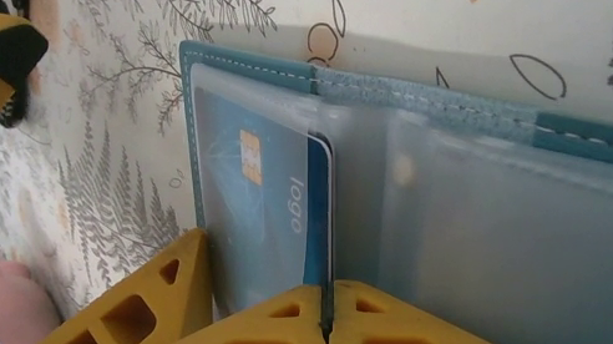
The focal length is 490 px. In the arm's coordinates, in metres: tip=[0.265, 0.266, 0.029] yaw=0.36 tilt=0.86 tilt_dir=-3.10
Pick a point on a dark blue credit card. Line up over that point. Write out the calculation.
Dark blue credit card: at (268, 208)
Spot straight below the gripper: (373, 286)
Offset right in the picture ~ -0.026 m
Offset up in the picture ~ 0.012 m
Picture right, in the arm's axes = (cos(yaw), sin(yaw)) = (cos(0.36), sin(0.36)) = (0.936, 0.352)
Picture up, in the arm's axes = (-sin(yaw), cos(yaw)) = (-0.352, 0.936)
Move = offset right * picture right + offset up * picture up = -0.026 * (0.936, 0.352) + 0.012 * (-0.352, 0.936) = (-0.029, 0.002) m
Goal = tip + move = (0.265, 0.266) + (-0.029, 0.002) = (0.236, 0.268) m
Length of the move = sqrt((-0.029)**2 + 0.002**2) = 0.029 m
Lined up before the move (within 0.02 m)? 0.029 >= 0.02, so no
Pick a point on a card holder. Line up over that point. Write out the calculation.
Card holder: at (550, 258)
Spot straight below the gripper: (373, 286)
Offset right in the picture ~ 0.034 m
Offset up in the picture ~ 0.018 m
Picture right, in the arm's axes = (cos(yaw), sin(yaw)) = (cos(0.36), sin(0.36)) = (0.936, 0.352)
Picture up, in the arm's axes = (-sin(yaw), cos(yaw)) = (-0.352, 0.936)
Move = offset right * picture right + offset up * picture up = 0.034 * (0.936, 0.352) + 0.018 * (-0.352, 0.936) = (0.025, 0.029) m
Goal = tip + move = (0.265, 0.266) + (0.025, 0.029) = (0.290, 0.295) m
Length of the move = sqrt(0.025**2 + 0.029**2) = 0.038 m
Lined up before the move (within 0.02 m)? 0.038 >= 0.02, so no
